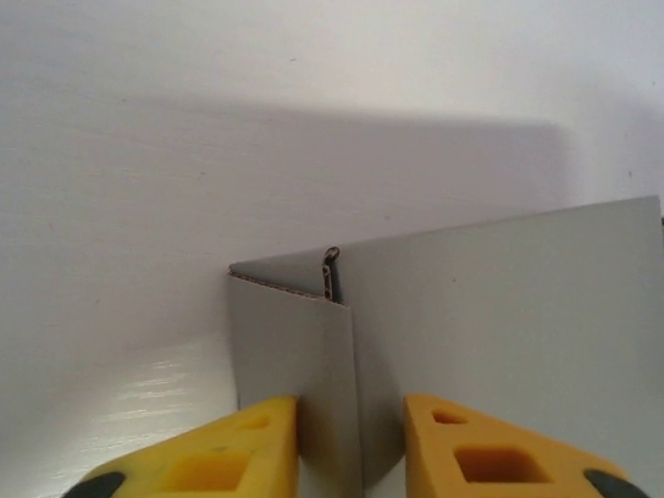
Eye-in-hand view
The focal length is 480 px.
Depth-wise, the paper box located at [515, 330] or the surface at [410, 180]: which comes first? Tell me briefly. Pretty sure it's the paper box located at [515, 330].
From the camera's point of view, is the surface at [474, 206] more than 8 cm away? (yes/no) Yes
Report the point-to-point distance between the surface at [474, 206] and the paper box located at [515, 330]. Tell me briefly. I get 7.7 cm.
